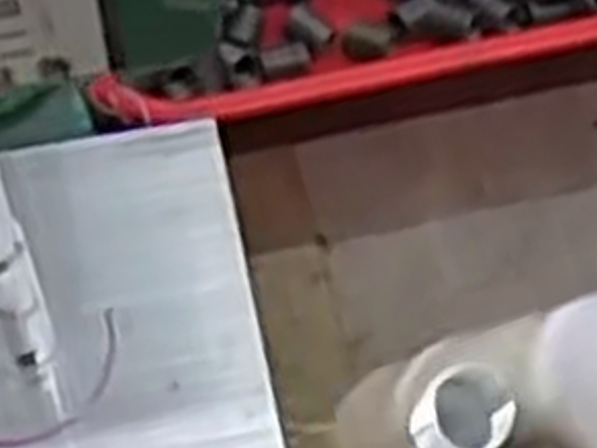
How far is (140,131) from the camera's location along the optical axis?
1.420ft

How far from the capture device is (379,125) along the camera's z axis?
0.490m

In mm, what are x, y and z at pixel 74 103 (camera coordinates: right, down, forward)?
(-61, -33, 450)

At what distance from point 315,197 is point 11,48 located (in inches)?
10.56

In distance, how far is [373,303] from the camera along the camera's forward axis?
0.462m

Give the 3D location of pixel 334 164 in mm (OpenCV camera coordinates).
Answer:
(11, -17, 483)

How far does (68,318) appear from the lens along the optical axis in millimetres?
402

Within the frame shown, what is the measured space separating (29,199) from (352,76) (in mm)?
113

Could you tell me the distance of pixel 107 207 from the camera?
1.372 feet

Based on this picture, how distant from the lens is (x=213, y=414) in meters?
0.390

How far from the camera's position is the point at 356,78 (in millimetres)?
485

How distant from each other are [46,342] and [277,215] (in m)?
0.101

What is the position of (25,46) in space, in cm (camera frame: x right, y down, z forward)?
(-3.5, -2.3, 21.3)

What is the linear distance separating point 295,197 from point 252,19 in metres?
0.055

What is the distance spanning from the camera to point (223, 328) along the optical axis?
399mm

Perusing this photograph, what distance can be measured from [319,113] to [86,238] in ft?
0.333

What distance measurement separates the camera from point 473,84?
19.64 inches

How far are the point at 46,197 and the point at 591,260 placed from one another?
0.157 m
